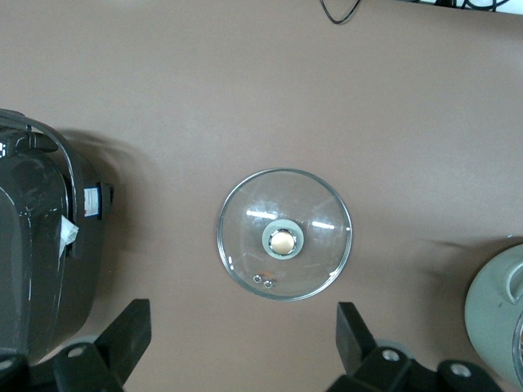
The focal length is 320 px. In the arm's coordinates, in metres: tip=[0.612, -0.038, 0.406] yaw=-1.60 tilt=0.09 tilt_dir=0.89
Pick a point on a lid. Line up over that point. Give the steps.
Lid: at (286, 228)
Where the gripper would land: (274, 229)
Gap right in the picture ≈ 0.021 m
Gap up in the picture ≈ 0.002 m
Picture right, in the arm's axes = (cos(yaw), sin(yaw)) = (cos(-1.60), sin(-1.60)) = (-0.029, -1.000)
Picture up, in the arm's axes = (-sin(yaw), cos(yaw)) = (1.000, -0.029)
Move = gap right × picture right + gap up × picture up = 0.021 × (-0.029, -1.000) + 0.002 × (1.000, -0.029) = (0.001, -0.021) m
Target = tip + move = (0.612, -0.038) + (0.001, -0.021) = (0.613, -0.059) m
Distance to move = √(0.001² + (-0.021)²) = 0.021 m
Lined up to begin with (within 0.02 m)? 0.021 ≥ 0.02, so no
